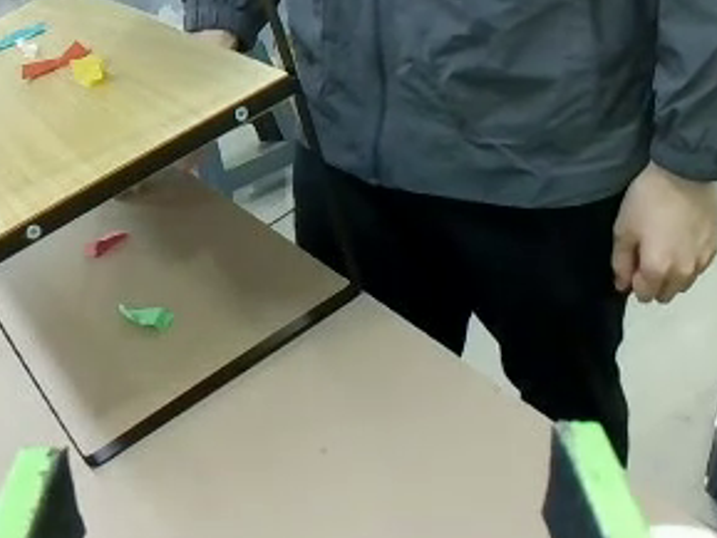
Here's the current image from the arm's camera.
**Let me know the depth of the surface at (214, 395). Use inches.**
21.1 inches

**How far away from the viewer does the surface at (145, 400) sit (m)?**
0.548 metres

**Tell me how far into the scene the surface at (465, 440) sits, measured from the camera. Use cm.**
46.6 centimetres

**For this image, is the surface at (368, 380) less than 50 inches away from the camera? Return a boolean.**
True

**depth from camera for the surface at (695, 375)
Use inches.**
59.7 inches

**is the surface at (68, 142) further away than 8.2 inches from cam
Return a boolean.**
True

